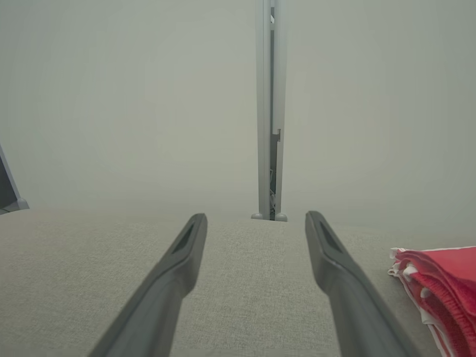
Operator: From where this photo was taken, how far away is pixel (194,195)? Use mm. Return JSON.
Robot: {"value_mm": 823}
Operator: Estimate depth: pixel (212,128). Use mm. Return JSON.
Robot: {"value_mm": 738}
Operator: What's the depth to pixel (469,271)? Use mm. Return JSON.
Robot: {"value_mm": 190}
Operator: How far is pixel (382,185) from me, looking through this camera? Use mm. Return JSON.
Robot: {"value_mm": 658}
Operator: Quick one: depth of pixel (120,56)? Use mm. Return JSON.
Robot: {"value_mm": 730}
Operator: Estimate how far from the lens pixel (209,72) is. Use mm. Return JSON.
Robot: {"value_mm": 690}
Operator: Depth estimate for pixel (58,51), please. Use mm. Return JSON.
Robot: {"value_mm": 767}
